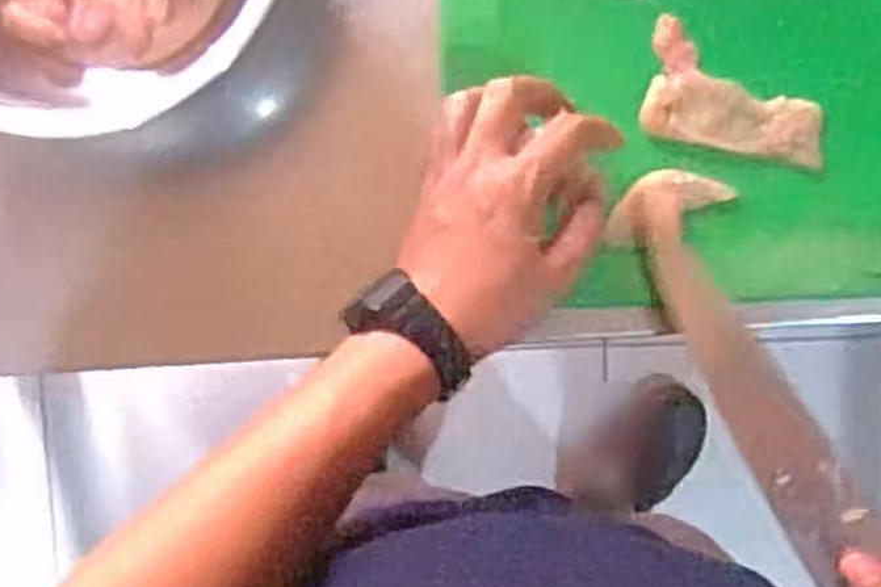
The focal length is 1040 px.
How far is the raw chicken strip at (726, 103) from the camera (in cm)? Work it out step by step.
Edges: (648, 83), (824, 123)
Physical size ≈ 9.9 cm
Size in pixels = √((824 - 648)² + (123 - 83)²) = 180 px
Depth = focal length · physical size / size in pixels = 1040 · 9.9 / 180 = 57.2 cm
